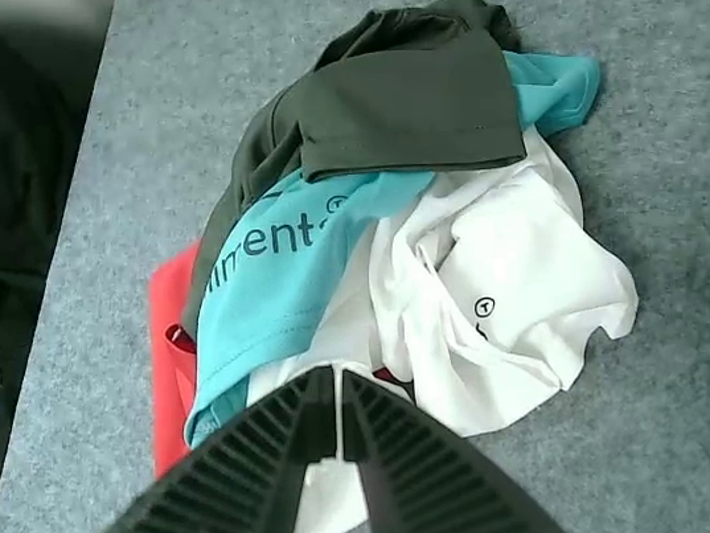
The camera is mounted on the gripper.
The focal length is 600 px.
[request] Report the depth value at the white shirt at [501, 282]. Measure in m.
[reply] Maybe 0.289 metres.
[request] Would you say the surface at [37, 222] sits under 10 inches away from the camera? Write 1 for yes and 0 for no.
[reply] 0
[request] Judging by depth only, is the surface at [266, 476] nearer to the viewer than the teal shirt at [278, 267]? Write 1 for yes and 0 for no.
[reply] 1
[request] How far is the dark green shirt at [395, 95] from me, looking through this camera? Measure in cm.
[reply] Estimated at 28.9 centimetres.
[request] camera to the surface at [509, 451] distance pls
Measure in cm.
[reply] It's about 29.9 centimetres away.
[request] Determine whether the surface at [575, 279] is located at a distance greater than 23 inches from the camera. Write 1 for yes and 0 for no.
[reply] 0
